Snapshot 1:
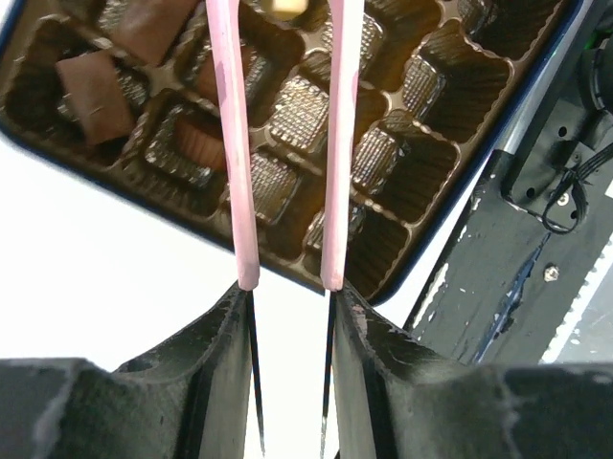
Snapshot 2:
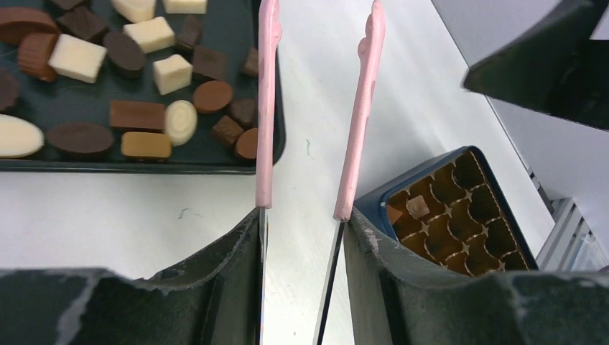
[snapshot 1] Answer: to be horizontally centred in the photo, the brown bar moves right.
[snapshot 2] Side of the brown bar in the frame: left.
